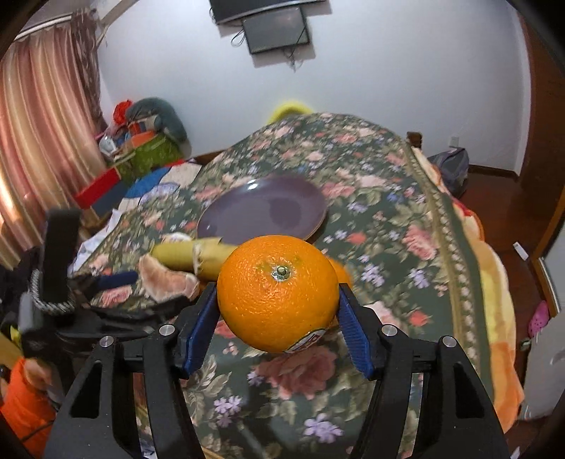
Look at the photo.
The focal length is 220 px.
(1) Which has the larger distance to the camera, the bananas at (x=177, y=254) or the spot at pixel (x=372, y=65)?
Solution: the spot at pixel (x=372, y=65)
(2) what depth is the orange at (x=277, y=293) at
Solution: 9.3 centimetres
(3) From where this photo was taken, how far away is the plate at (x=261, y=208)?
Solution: 34.3 centimetres
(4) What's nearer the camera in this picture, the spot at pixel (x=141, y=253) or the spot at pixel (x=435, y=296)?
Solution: the spot at pixel (x=435, y=296)
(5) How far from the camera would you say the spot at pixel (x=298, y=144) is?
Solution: 54.8 centimetres
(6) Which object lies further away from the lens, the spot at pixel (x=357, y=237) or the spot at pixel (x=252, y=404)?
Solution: the spot at pixel (x=357, y=237)
